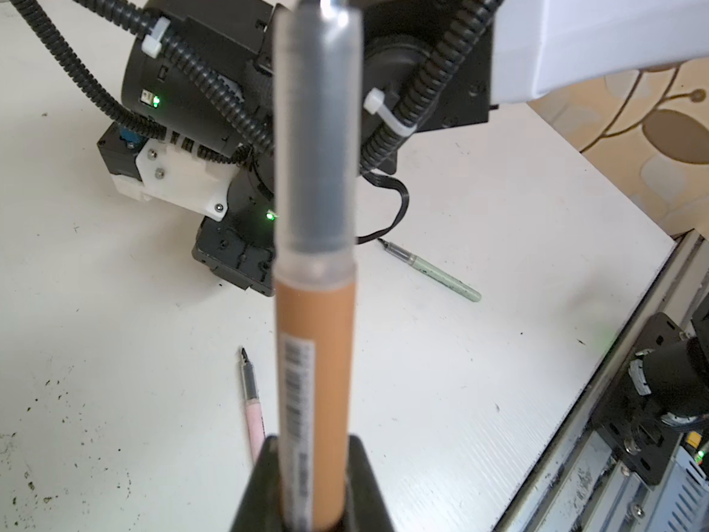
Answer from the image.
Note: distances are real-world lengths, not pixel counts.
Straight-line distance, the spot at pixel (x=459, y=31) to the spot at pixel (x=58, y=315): 34 centimetres.
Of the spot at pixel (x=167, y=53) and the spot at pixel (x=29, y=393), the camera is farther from the spot at pixel (x=29, y=393).
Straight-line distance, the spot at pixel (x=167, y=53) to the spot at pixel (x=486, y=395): 38 centimetres.
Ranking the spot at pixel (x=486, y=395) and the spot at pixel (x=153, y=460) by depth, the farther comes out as the spot at pixel (x=486, y=395).
